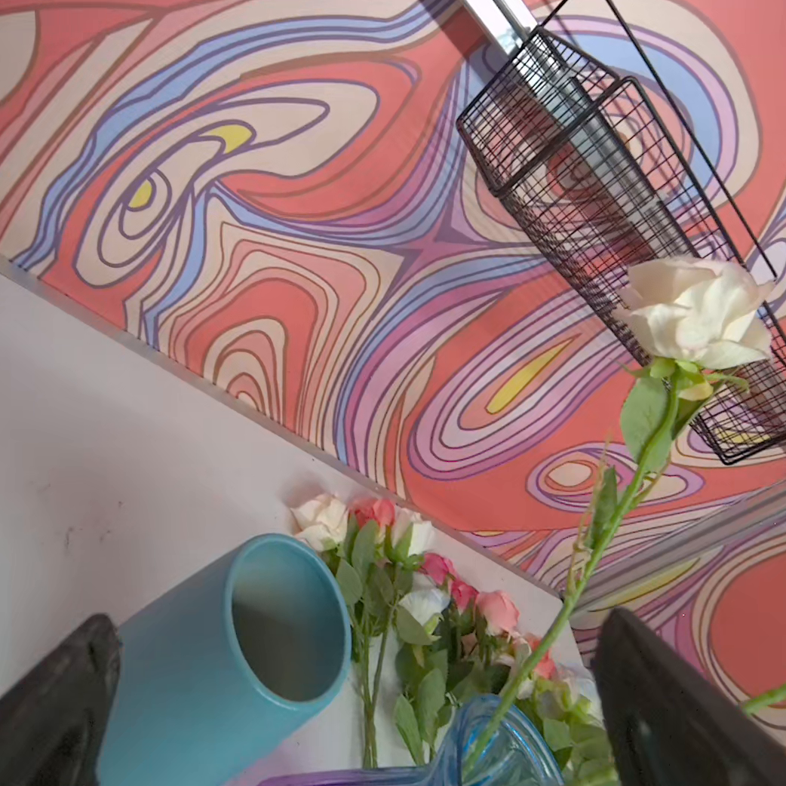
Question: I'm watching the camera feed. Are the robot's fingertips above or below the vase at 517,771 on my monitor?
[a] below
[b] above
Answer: [b]

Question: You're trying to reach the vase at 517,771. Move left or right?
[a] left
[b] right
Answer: [b]

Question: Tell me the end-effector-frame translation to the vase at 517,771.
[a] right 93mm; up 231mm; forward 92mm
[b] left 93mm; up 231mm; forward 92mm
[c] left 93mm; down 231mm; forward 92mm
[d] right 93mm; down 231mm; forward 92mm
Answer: [d]

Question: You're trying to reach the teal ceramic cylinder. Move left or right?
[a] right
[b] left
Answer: [b]

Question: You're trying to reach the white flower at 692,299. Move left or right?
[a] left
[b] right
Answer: [b]

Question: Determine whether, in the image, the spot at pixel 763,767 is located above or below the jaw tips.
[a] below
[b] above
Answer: [a]

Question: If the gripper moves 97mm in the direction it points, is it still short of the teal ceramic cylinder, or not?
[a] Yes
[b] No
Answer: [b]

